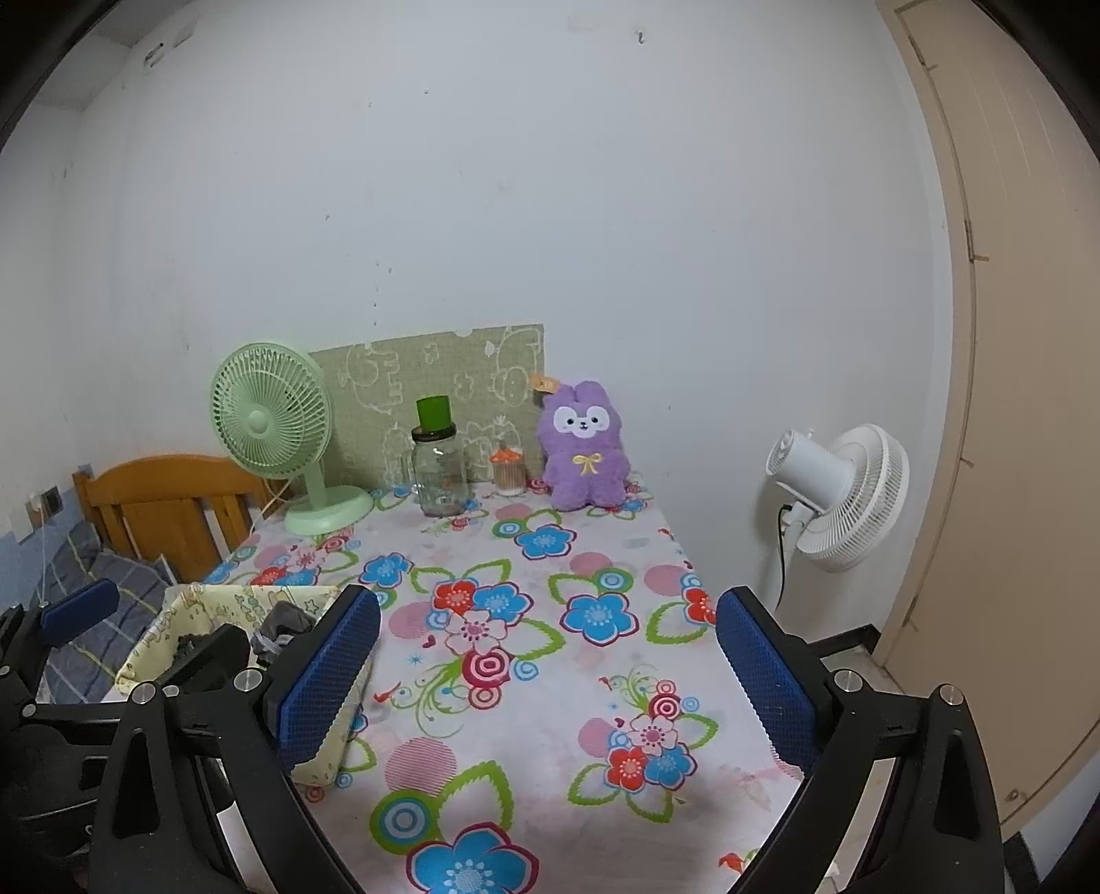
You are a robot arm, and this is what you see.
The breadth of the purple plush bunny is about thirteen centimetres.
Of the white floor fan and the pale patterned fabric box, the one with the larger depth is the white floor fan.
